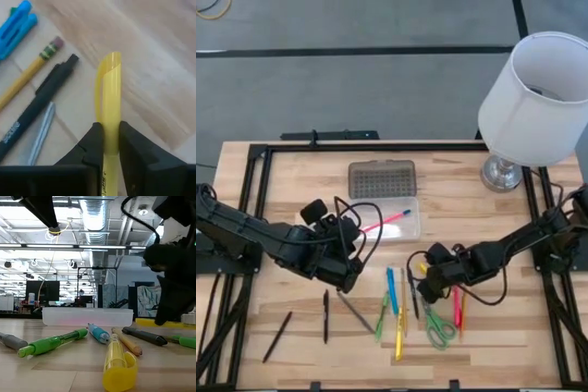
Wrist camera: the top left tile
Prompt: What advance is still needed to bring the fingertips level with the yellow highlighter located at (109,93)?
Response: Approx. 0.8 centimetres.

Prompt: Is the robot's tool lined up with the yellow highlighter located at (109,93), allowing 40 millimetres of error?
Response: Yes

